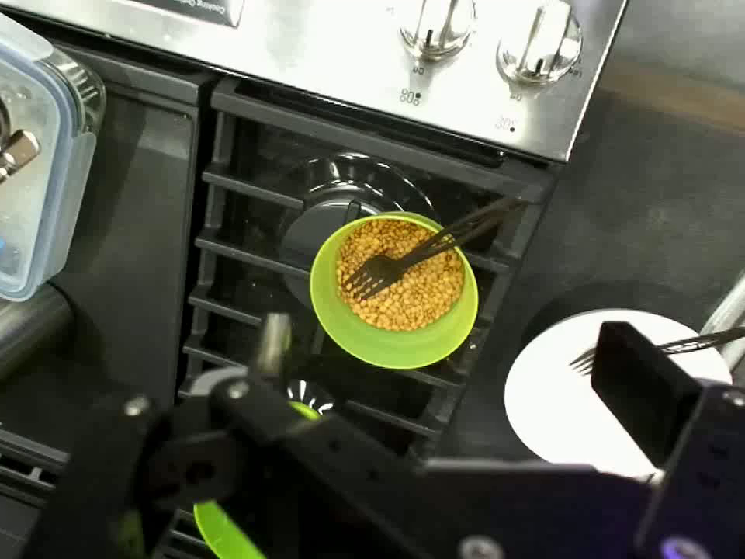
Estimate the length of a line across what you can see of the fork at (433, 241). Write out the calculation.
Physical span ~ 13.9 cm
Opposite edges: (348, 290), (511, 198)
Apparent span = sqrt((511 - 348)**2 + (290 - 198)**2) = 187 px
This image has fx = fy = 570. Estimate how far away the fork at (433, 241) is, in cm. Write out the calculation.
Distance = focal length * physical span / apparent span = 570 * 13.9 / 187 = 42.4 cm
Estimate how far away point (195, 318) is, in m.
0.539
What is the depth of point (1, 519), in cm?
67.2
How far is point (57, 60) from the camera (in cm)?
39.7
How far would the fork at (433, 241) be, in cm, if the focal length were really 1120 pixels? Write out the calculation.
Distance = focal length * physical span / apparent span = 1120 * 13.9 / 187 = 83.3 cm
